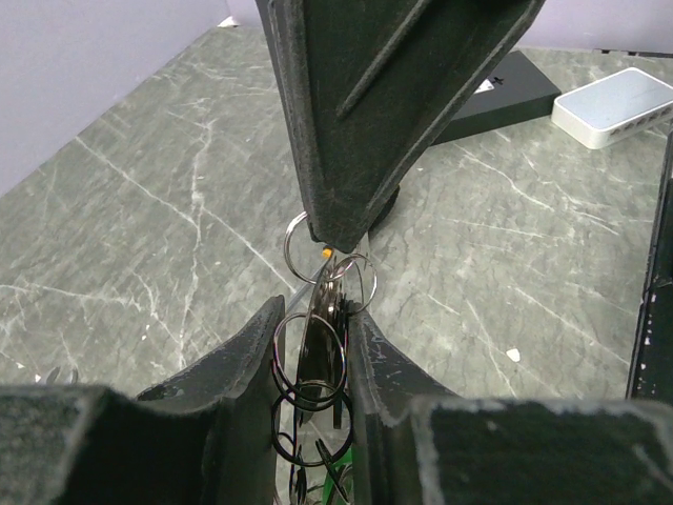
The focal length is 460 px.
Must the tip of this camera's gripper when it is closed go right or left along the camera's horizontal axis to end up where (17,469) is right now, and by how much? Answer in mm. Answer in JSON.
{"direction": "left", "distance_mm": 16}

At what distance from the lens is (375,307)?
0.373 metres

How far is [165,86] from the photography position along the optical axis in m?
0.690

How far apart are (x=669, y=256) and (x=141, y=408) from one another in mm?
416

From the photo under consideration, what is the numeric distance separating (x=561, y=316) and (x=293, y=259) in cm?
22.8

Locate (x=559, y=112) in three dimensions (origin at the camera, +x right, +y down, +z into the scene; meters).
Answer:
(0.229, -0.144, 0.462)

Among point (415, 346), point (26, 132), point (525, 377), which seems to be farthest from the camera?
point (26, 132)

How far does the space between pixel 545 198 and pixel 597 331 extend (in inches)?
5.46

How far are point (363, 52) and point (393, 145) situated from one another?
25mm

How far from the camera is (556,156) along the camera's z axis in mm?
445

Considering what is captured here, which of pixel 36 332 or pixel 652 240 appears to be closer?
pixel 652 240

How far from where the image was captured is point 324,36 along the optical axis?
105 mm

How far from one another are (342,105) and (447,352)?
26.3cm

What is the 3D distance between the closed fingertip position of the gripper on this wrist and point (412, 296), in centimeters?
23.5

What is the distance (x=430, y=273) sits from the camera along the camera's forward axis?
386mm

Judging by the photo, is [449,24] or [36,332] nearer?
[449,24]

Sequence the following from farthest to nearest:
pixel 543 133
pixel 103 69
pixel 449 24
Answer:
pixel 103 69, pixel 543 133, pixel 449 24

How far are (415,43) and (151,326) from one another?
364 mm

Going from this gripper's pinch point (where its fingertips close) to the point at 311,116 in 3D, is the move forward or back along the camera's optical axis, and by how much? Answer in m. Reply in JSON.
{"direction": "back", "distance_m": 0.038}

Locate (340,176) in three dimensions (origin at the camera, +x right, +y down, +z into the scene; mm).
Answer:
(1, -20, 119)

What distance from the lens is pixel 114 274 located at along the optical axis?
45.4 cm

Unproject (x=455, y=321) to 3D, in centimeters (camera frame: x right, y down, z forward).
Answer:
(9.3, 5.4, 35.3)

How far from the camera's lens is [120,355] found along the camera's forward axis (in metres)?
0.389

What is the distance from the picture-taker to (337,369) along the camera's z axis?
0.380 feet

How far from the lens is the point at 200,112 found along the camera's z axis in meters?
0.623

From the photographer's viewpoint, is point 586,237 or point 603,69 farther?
point 603,69

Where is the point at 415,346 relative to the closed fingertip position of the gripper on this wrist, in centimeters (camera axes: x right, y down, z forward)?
(6.6, 5.3, 19.6)
